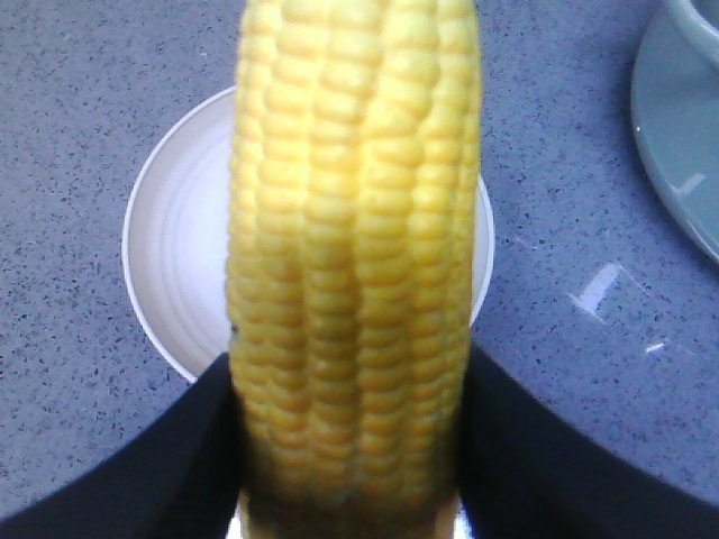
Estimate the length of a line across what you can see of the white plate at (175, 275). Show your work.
True size ~ 13.2 cm
Edges: (174, 366), (179, 122)
Size in pixels = sqrt((179 - 174)**2 + (366 - 122)**2) = 244 px
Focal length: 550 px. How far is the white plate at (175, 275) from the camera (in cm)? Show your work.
Distance from the camera = focal length * true size / size in pixels = 550 * 13.2 / 244 = 29.8 cm
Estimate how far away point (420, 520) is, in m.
0.099
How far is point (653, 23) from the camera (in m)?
0.302
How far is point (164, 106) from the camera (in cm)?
34.1
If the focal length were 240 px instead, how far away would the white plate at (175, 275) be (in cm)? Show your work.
Distance from the camera = focal length * true size / size in pixels = 240 * 13.2 / 244 = 13.0 cm
